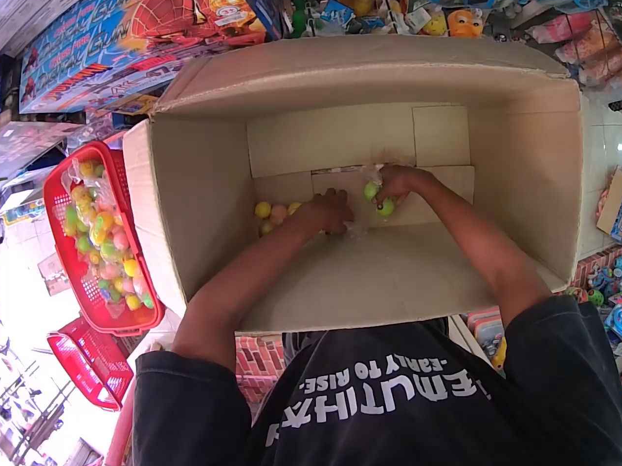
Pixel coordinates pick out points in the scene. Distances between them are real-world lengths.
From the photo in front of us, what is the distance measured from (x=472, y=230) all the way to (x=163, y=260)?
0.395m

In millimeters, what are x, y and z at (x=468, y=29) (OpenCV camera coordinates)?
(383, -523, 559)

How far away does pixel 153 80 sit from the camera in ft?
1.340

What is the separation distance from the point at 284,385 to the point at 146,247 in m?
0.275

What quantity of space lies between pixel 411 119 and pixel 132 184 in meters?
0.556

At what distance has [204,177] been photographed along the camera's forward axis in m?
0.497

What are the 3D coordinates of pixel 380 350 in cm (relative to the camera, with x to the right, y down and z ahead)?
(7.1, 12.7, 29.8)

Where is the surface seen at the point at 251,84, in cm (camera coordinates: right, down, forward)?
(-6.3, -14.5, 26.8)

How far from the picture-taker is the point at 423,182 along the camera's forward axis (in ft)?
1.489

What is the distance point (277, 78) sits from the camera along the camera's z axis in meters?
0.265

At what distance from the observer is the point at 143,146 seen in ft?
1.004

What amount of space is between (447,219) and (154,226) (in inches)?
15.34

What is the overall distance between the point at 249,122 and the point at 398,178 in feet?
1.145

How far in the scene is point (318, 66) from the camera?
10.24 inches

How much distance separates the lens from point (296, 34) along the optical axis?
545mm

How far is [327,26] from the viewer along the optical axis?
20.02 inches

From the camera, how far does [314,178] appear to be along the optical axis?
2.173ft
